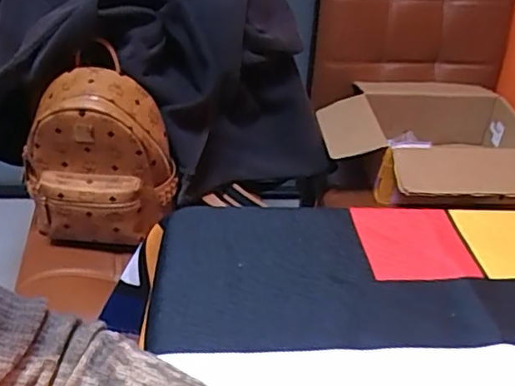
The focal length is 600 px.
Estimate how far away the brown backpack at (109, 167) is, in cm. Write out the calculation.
Edge pixels: (100, 67), (100, 244)
True size ~ 26.5 cm
Apparent size = 244 - 67 = 177 px
Distance = focal length * true size / apparent size = 600 * 26.5 / 177 = 89.8 cm
